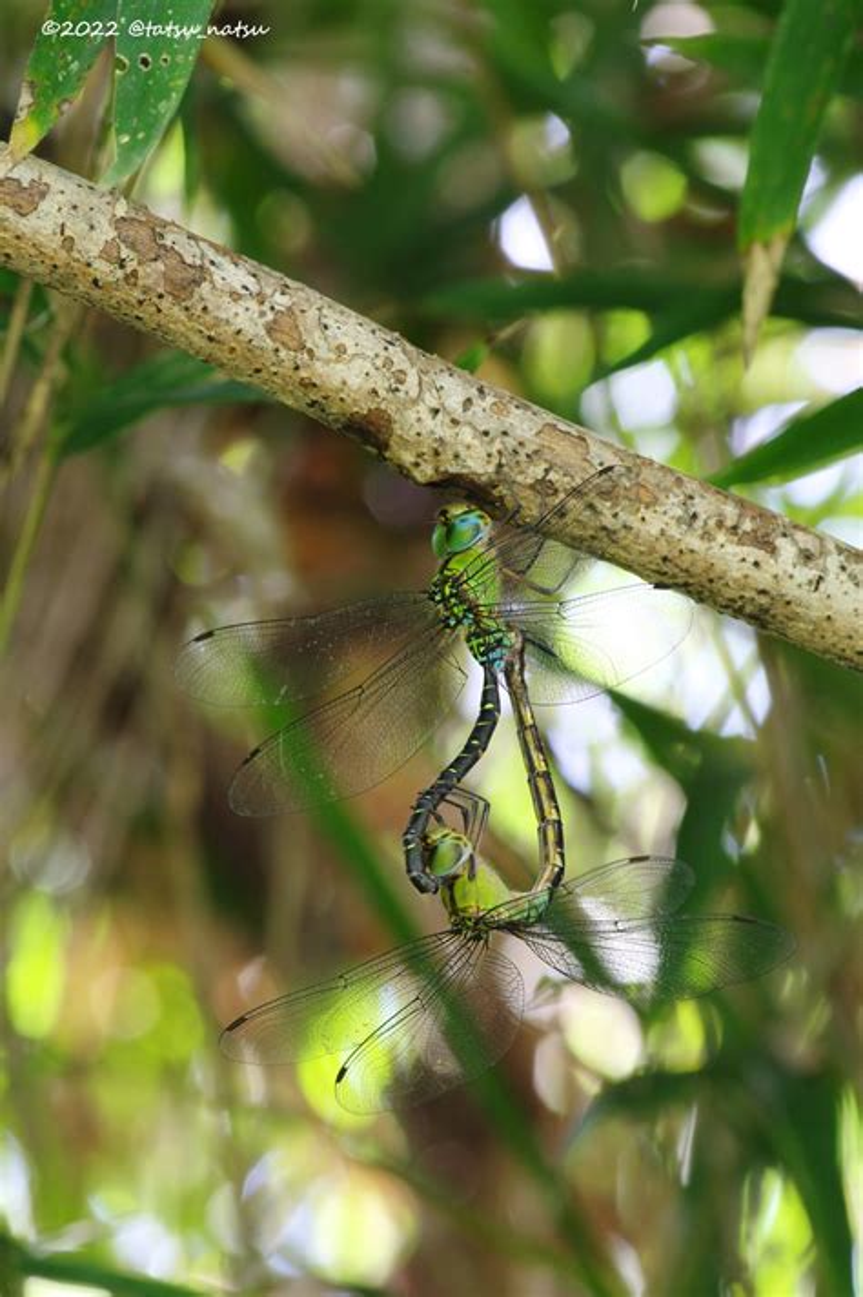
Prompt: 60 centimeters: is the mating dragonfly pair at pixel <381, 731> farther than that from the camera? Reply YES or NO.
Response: NO.

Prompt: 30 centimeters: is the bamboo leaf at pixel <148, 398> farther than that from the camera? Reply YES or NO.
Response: YES.

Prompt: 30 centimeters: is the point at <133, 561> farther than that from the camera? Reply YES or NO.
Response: YES.

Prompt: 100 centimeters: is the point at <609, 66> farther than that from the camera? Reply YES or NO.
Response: NO.

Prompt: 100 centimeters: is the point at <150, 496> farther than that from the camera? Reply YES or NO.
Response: NO.

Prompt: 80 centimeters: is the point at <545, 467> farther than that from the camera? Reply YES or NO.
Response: NO.

